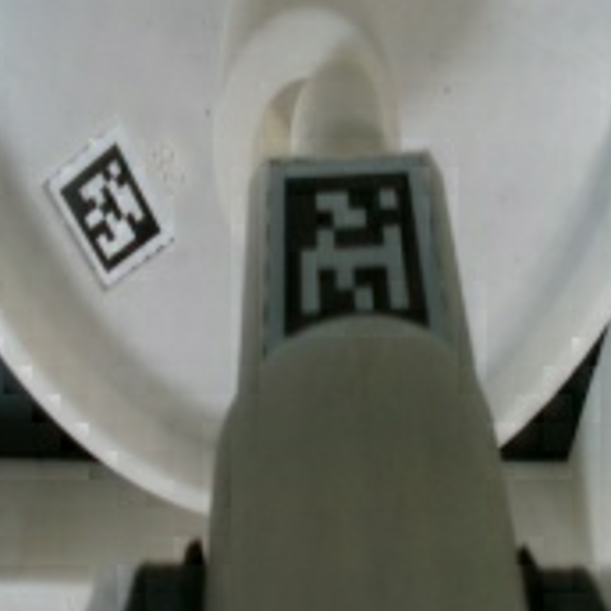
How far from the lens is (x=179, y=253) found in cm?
16.5

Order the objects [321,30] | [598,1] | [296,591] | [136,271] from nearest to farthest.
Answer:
[296,591]
[321,30]
[598,1]
[136,271]

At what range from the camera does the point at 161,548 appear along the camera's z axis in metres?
0.199

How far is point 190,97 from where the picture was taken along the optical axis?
0.146 m

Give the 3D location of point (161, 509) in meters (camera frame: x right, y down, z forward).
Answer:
(-0.052, 0.041, 0.204)

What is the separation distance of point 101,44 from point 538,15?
10.8 cm

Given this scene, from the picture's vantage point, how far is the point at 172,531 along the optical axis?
7.95 inches

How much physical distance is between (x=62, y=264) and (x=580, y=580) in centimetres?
14.0

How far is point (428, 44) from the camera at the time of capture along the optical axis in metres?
0.142

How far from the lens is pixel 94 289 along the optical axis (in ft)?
0.550

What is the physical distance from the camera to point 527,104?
14.8 centimetres

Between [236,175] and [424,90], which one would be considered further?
[424,90]

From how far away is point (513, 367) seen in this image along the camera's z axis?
18.1 cm

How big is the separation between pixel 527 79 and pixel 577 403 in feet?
0.278

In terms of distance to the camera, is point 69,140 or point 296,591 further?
point 69,140

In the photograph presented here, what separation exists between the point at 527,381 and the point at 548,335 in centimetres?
1.1

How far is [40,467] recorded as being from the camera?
0.202 metres

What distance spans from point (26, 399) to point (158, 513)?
0.049 m

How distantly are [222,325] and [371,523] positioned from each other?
0.117 metres

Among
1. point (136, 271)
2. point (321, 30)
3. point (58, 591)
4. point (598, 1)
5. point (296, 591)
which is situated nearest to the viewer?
point (296, 591)

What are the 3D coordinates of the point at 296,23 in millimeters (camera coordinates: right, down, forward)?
(-2, -33, 116)

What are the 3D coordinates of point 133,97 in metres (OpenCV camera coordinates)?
(-0.044, -0.030, 0.145)

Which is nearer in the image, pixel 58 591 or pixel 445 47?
pixel 445 47
